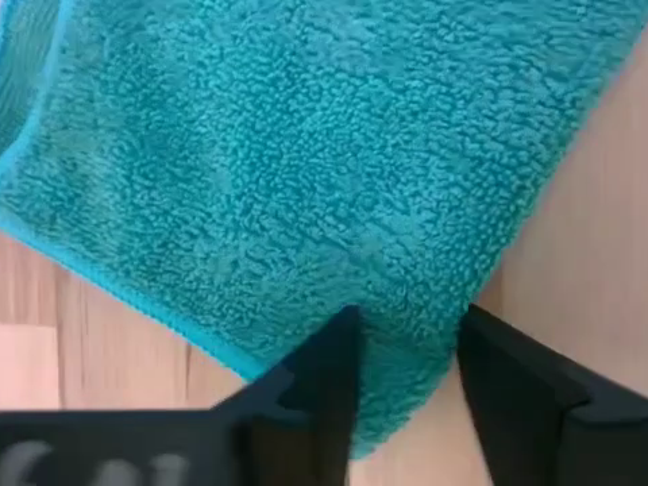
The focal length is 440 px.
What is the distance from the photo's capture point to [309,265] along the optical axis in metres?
0.108

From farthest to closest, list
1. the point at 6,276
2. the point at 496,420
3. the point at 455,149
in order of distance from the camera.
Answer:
the point at 6,276, the point at 455,149, the point at 496,420

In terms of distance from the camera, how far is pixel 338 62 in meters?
0.103

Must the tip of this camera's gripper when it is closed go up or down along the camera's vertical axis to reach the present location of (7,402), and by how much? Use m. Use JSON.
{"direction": "down", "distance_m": 0.030}

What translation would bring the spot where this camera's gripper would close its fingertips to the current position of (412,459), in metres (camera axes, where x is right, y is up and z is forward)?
(0.002, -0.035, 0.002)

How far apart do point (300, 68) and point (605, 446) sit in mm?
95

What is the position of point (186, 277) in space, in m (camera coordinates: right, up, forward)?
(-0.035, -0.009, 0.116)

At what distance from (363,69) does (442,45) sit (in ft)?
0.061

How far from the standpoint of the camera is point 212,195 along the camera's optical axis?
0.368ft

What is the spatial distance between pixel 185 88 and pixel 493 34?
7.5 cm

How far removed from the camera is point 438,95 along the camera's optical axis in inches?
3.87

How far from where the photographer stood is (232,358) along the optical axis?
0.115 m

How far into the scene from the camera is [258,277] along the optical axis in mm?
111

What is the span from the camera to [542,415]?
60 millimetres

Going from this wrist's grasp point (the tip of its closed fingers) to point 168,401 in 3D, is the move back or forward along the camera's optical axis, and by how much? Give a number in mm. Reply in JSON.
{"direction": "forward", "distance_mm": 22}

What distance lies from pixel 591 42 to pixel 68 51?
0.417 feet

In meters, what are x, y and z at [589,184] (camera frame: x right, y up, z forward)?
(0.061, 0.013, 0.094)

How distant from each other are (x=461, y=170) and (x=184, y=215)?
0.227ft

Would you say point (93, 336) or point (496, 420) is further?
point (93, 336)

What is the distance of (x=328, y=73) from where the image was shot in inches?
4.09

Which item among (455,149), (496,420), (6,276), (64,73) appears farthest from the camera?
(6,276)

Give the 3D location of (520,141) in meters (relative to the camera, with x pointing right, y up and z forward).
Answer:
(0.044, 0.023, 0.094)

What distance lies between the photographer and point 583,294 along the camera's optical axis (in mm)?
96

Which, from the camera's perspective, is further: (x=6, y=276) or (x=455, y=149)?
(x=6, y=276)

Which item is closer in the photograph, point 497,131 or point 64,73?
point 497,131

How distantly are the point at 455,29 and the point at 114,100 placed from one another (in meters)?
0.086

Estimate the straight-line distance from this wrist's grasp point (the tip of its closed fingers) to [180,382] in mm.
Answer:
67
